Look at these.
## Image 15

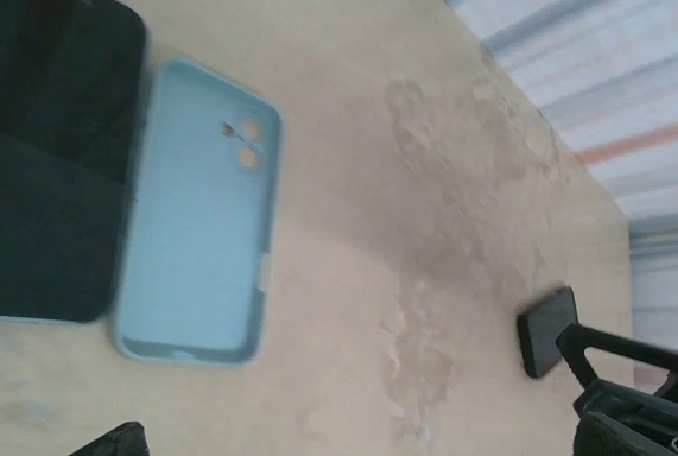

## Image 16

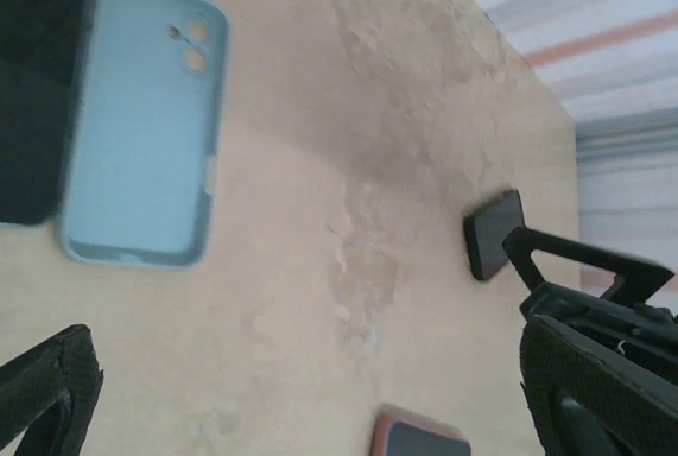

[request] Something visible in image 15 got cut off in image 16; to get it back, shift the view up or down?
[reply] up
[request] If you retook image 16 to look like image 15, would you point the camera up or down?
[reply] up
